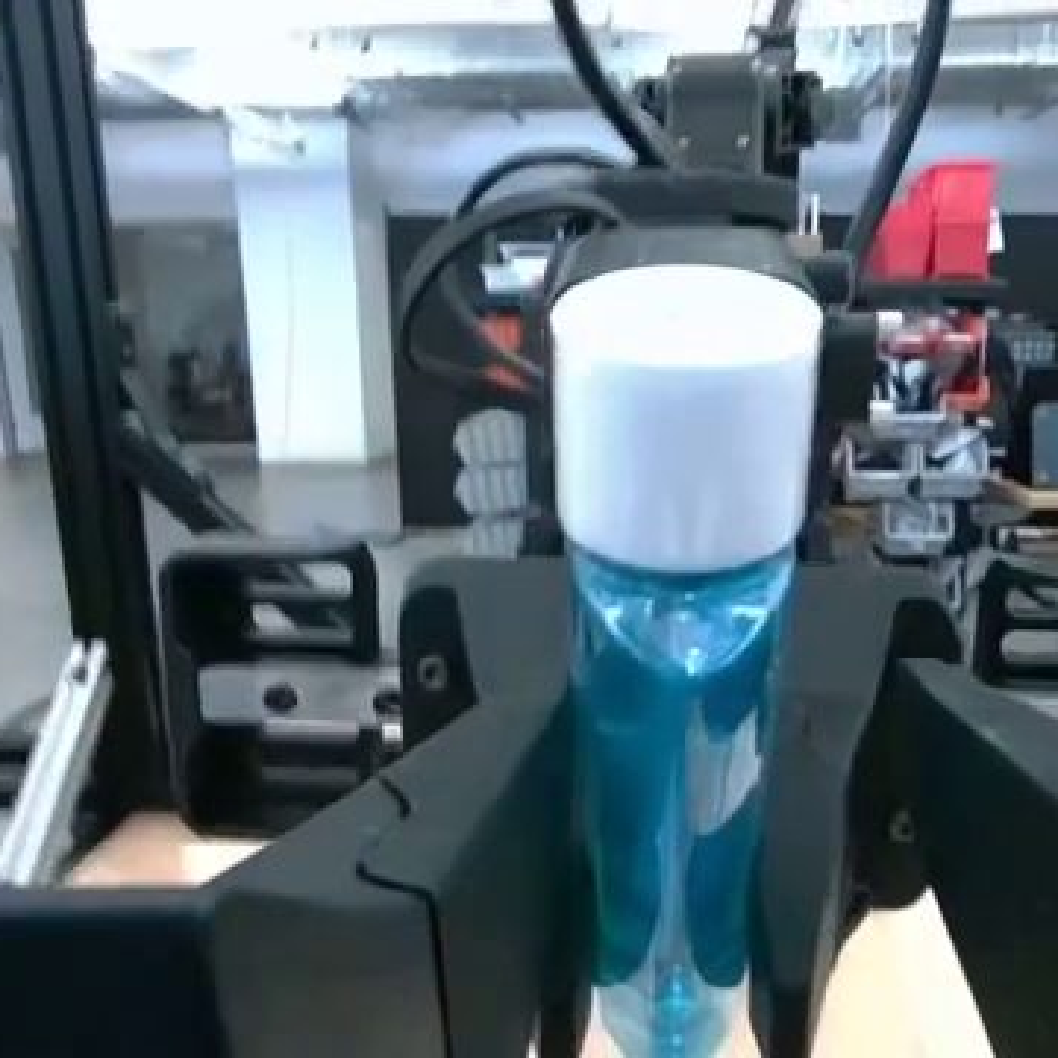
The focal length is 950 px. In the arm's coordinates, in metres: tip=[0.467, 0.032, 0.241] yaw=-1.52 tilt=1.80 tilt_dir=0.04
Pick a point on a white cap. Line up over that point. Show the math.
White cap: at (686, 339)
Going straight down, the gripper lands at: (732, 837)
Gap right in the image ≈ -0.006 m
Gap up in the image ≈ -0.026 m (as if seen from straight overhead; perspective puts the point's pixel above the landing spot)
Image right, in the arm's axes = (cos(yaw), sin(yaw)) = (cos(-1.52), sin(-1.52)) = (0.051, -0.999)
Image up, in the arm's axes = (-sin(yaw), cos(yaw)) = (0.999, 0.051)
Move = gap right × image right + gap up × image up = -0.006 × (0.051, -0.999) + (-0.026) × (0.999, 0.051) = (-0.026, 0.005) m
New position = tip + move = (0.467, 0.032) + (-0.026, 0.005) = (0.441, 0.037) m
Distance to move = √((-0.026)² + 0.005²) = 0.026 m
Lined up already (within 0.02 m)? 0.026 ≥ 0.02, so no
